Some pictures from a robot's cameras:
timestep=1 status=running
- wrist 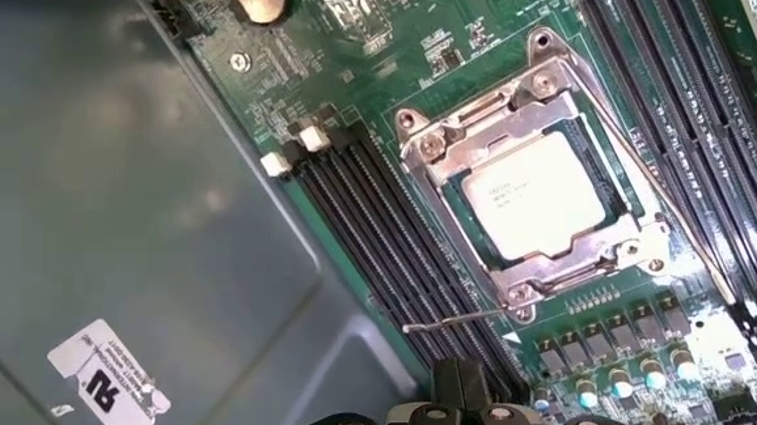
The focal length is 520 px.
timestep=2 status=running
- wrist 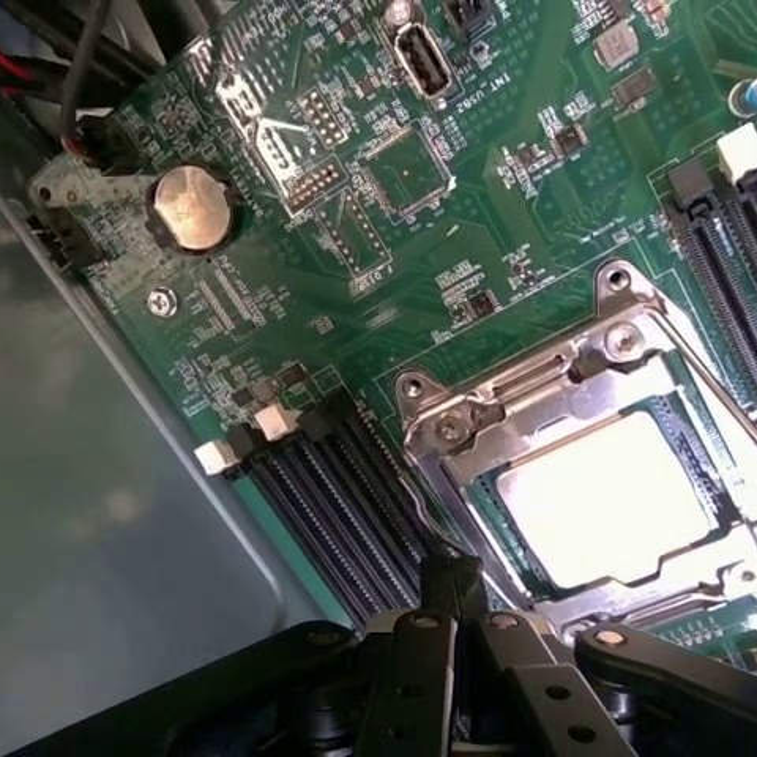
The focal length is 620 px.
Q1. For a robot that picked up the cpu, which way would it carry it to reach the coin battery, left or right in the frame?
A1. left

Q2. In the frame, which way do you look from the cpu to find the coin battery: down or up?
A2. up

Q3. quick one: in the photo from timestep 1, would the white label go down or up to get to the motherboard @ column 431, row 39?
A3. up

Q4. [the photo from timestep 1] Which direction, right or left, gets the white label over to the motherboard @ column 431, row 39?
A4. right

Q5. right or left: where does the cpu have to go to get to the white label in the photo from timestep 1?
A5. left

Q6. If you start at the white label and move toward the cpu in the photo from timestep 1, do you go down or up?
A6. up

